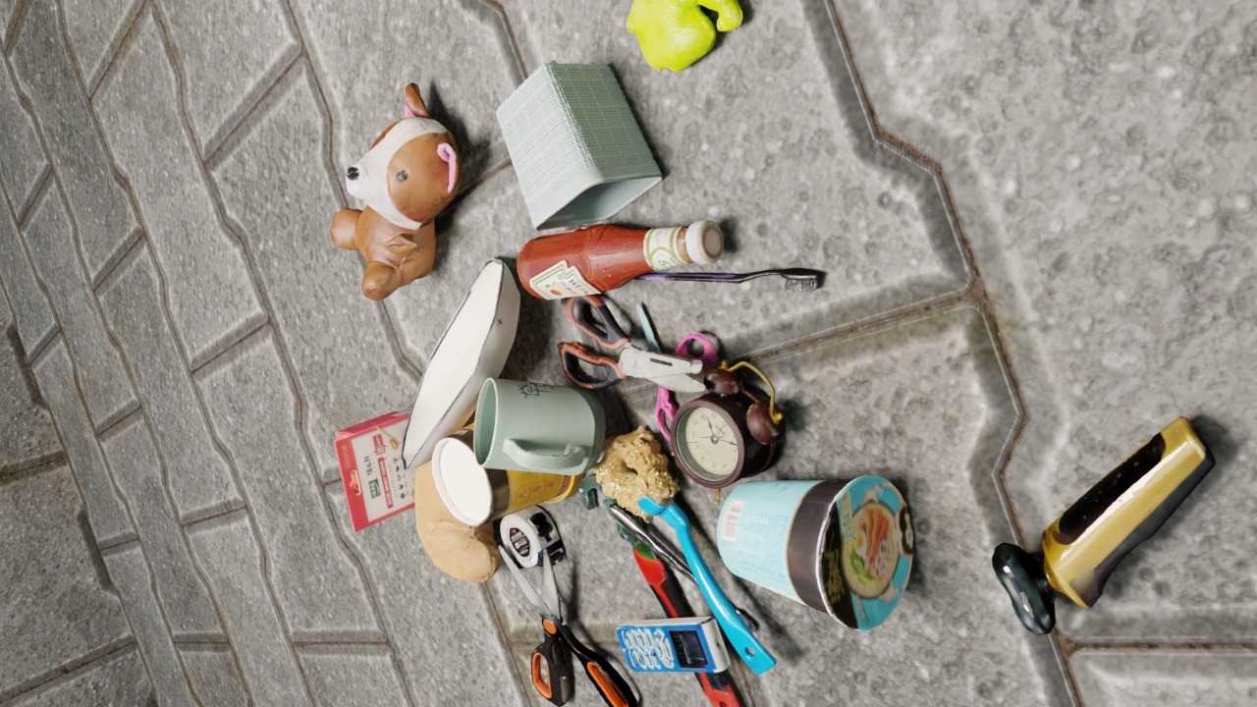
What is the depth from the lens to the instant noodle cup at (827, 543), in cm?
69.0
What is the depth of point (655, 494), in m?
0.786
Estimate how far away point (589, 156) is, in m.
0.705
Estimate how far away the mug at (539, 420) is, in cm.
81.9
